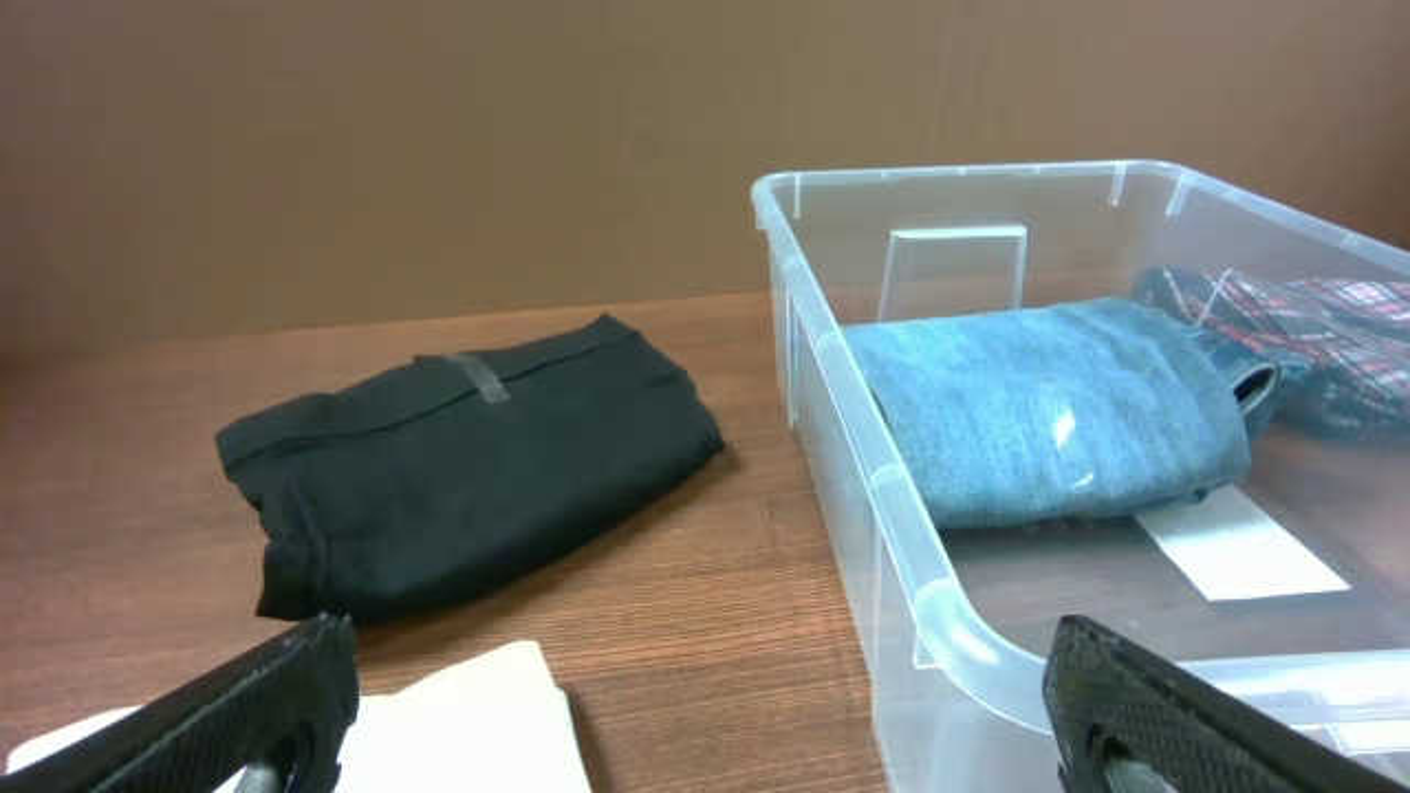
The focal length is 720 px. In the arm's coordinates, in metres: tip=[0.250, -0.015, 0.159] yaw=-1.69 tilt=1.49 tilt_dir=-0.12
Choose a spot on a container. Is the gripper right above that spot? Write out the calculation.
Container: at (908, 243)
Going straight down, the gripper lands: below the image
Gap right in the image ≈ 0.130 m
Gap up in the image ≈ 0.387 m
Image right, in the arm's axes = (cos(yaw), sin(yaw)) = (cos(-1.69), sin(-1.69)) = (-0.119, -0.993)
Image up, in the arm's axes = (-sin(yaw), cos(yaw)) = (0.993, -0.119)
Move = gap right × image right + gap up × image up = 0.130 × (-0.119, -0.993) + 0.387 × (0.993, -0.119) = (0.369, -0.175) m
Goal = tip + move = (0.250, -0.015) + (0.369, -0.175) = (0.619, -0.190) m
Distance to move = √(0.369² + (-0.175)²) = 0.408 m
Lined up (within 0.02 m)? 0.408 ≥ 0.02, so no
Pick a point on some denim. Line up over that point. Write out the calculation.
Denim: at (1080, 408)
Going straight down, the gripper lands: below the image
Gap right in the image ≈ 0.178 m
Gap up in the image ≈ 0.229 m
Image right, in the arm's axes = (cos(yaw), sin(yaw)) = (cos(-1.69), sin(-1.69)) = (-0.119, -0.993)
Image up, in the arm's axes = (-sin(yaw), cos(yaw)) = (0.993, -0.119)
Move = gap right × image right + gap up × image up = 0.178 × (-0.119, -0.993) + 0.229 × (0.993, -0.119) = (0.206, -0.204) m
Goal = tip + move = (0.250, -0.015) + (0.206, -0.204) = (0.456, -0.219) m
Distance to move = √(0.206² + (-0.204)²) = 0.290 m
Lined up to begin with (within 0.02 m)? 0.290 ≥ 0.02, so no
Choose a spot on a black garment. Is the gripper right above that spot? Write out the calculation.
Black garment: at (424, 485)
Going straight down, the gripper lands: below the image
Gap right in the image ≈ -0.139 m
Gap up in the image ≈ 0.209 m
Image right, in the arm's axes = (cos(yaw), sin(yaw)) = (cos(-1.69), sin(-1.69)) = (-0.119, -0.993)
Image up, in the arm's axes = (-sin(yaw), cos(yaw)) = (0.993, -0.119)
Move = gap right × image right + gap up × image up = -0.139 × (-0.119, -0.993) + 0.209 × (0.993, -0.119) = (0.224, 0.113) m
Goal = tip + move = (0.250, -0.015) + (0.224, 0.113) = (0.474, 0.098) m
Distance to move = √(0.224² + 0.113²) = 0.251 m
Lined up (within 0.02 m)? 0.251 ≥ 0.02, so no
